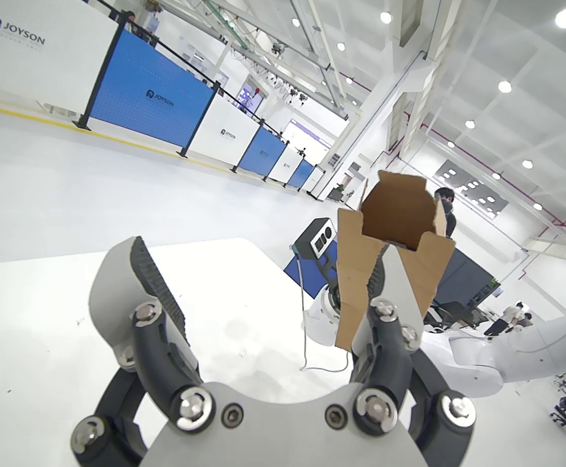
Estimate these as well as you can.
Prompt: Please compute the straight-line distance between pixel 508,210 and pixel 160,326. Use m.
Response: roughly 8.784 meters

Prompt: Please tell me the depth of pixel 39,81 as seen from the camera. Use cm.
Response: It's roughly 202.1 centimeters from the lens.

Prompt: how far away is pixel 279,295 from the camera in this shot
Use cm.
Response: 71.6 centimeters.

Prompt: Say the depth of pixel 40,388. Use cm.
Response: Close to 23.4 centimeters.

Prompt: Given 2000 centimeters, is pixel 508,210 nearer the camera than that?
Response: yep

